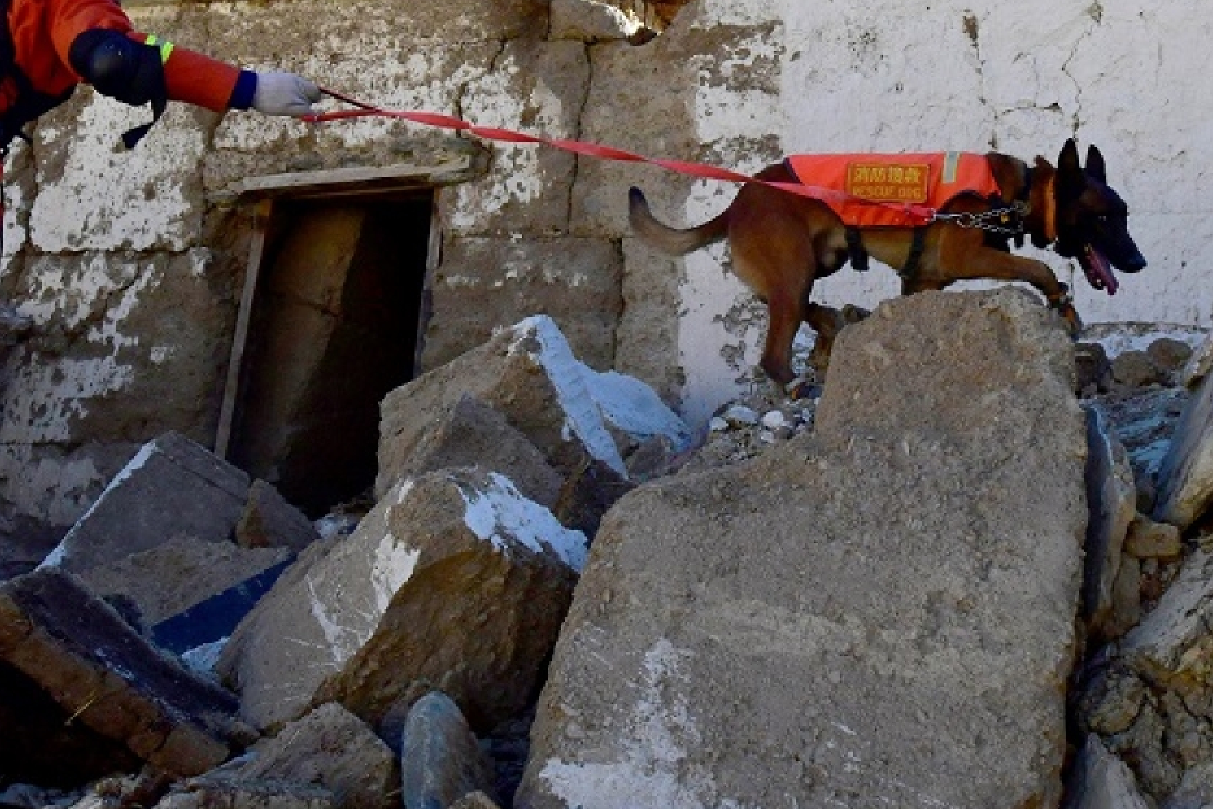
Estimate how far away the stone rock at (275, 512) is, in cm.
438.7
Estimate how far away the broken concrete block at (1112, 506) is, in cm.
267.6
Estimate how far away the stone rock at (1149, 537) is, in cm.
271.9
